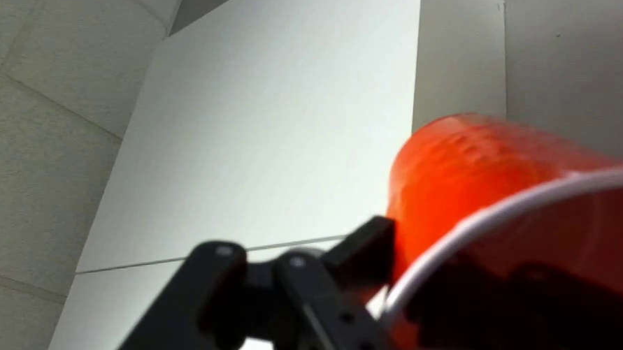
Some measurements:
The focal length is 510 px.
[request] What is the distance between the camera and point <301, 272>? I need it in centimetres. Number only.
[reply] 11.8
[request] What's the distance to point <424, 262> from the camera position? I need it in centimetres. Number only.
[reply] 11.2
[request] Quick one: depth of point <366, 228>? I need it in centimetres. Number only.
[reply] 15.3
[request] What's the range from the camera to point <399, 225>? I need it in centimetres. Number only.
[reply] 15.4
[request] What distance separates point <306, 301> from the camera? I need it in centimetres. Number only.
[reply] 10.9
[request] How far is point <138, 348> from me, looking through this camera? I need it in centimetres. Number only.
[reply] 9.1
